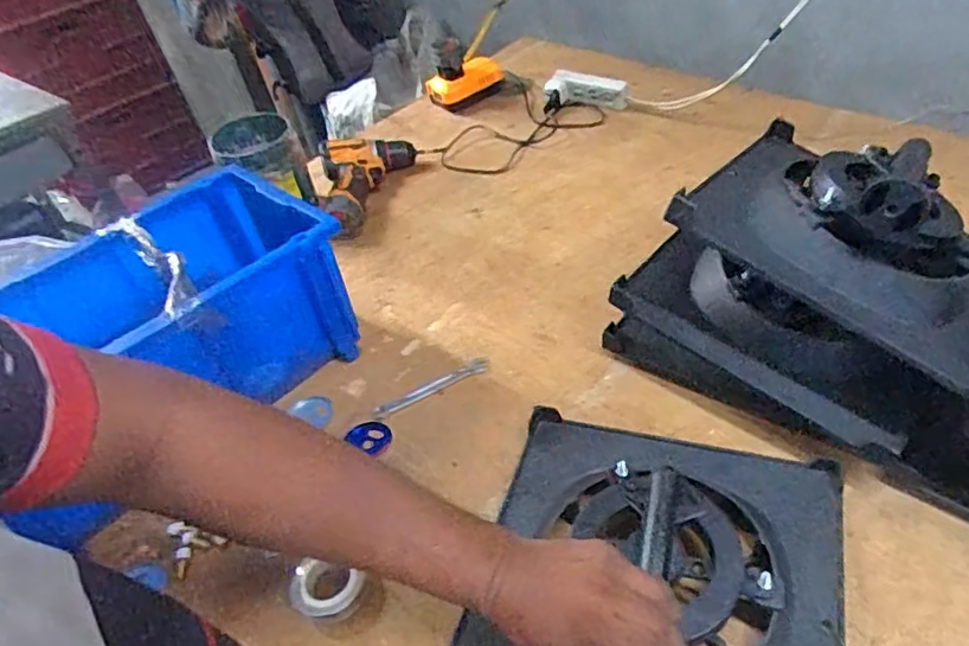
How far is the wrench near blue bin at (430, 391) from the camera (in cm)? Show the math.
Opposite edges: (372, 416), (488, 361)
Actual size ≈ 14.5 cm
Apparent size = √((488 − 372)² + (416 − 361)²) = 128 px
Focal length ≈ 660 px
Distance from the camera = focal length × actual size ÷ apparent size = 660 × 14.5 ÷ 128 = 74.8 cm
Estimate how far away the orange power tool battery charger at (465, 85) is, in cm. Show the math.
Opposite edges: (430, 100), (500, 65)
Actual size ≈ 14.6 cm
Apparent size = √((500 − 430)² + (100 − 65)²) = 78 px
Distance from the camera = focal length × actual size ÷ apparent size = 660 × 14.6 ÷ 78 = 123.5 cm
